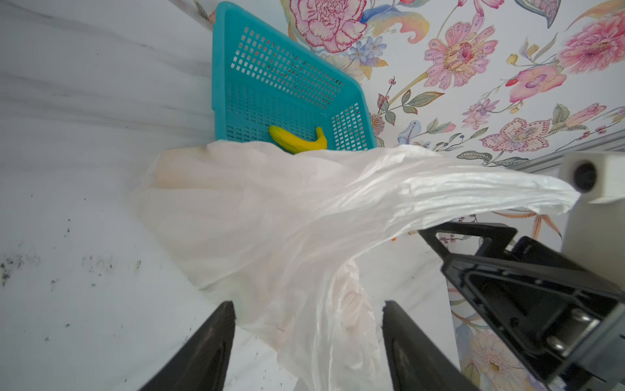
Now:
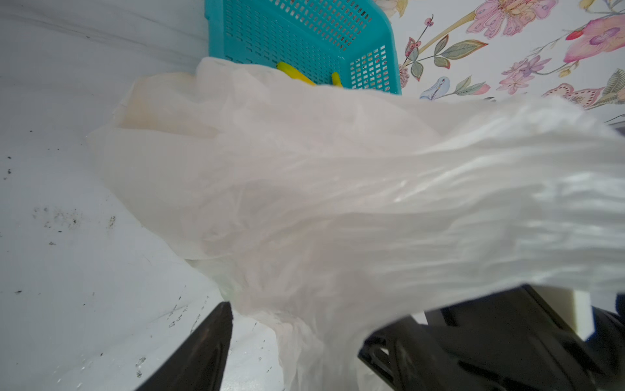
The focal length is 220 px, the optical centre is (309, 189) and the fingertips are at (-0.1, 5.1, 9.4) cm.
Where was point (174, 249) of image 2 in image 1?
[193, 279]
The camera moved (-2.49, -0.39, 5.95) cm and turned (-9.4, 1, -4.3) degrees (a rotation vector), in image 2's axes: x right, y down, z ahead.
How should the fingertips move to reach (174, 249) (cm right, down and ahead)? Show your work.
Match in image 1: (193, 279)
Lens distortion: small, but non-square pixels can throw off triangulation
Depth by eye ≈ 22.9 cm
Right of the camera ≈ -14.0 cm
Down from the camera ≈ 5.8 cm
From the fingertips = (right, down, depth) - fingertips = (-14.0, 5.8, 22.9) - (-0.1, 5.1, 9.4) = (-13.9, 0.7, 13.5) cm
Between the fingers? no
